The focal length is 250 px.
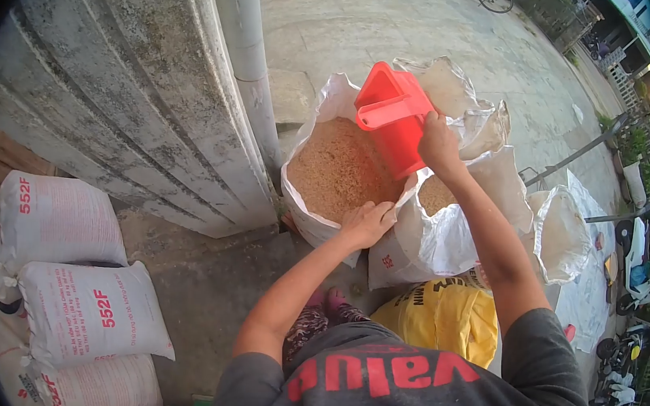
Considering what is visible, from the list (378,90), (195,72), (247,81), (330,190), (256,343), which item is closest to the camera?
(195,72)

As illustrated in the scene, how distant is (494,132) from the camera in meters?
0.718

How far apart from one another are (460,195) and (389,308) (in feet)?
3.252

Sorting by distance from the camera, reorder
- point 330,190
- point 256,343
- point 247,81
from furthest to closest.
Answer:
point 330,190 → point 247,81 → point 256,343

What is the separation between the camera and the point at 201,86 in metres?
0.266

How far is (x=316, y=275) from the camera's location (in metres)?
0.379

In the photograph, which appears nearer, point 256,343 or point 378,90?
point 256,343

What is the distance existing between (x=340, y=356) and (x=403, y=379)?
82 millimetres

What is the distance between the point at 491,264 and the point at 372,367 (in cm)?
22.7

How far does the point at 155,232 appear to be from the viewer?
1168 mm

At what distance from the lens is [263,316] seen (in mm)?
326

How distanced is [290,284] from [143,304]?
1.071m

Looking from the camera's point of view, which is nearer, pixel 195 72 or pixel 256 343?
pixel 195 72

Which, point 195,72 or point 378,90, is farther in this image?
point 378,90

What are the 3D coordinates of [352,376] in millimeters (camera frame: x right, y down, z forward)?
(27, 183, 214)

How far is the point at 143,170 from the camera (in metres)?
0.381

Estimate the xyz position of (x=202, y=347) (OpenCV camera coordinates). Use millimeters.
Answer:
(-701, 804, 1100)

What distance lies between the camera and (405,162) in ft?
2.083

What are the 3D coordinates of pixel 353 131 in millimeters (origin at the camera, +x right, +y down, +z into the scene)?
(87, -217, 730)

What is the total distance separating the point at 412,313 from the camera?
3.137 ft

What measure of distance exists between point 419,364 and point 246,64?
48.8cm

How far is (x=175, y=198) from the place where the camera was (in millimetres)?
557

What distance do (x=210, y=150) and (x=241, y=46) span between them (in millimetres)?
203
